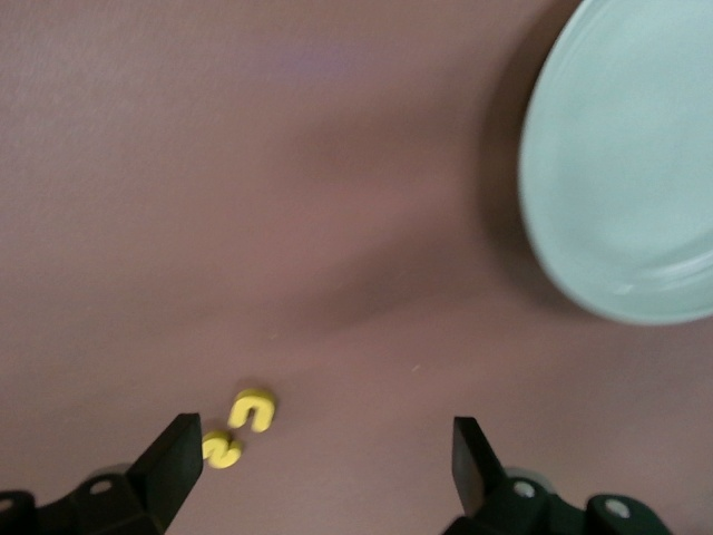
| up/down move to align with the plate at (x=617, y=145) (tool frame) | up 117 mm |
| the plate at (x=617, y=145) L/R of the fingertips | right |
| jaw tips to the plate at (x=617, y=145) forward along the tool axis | 71 mm |
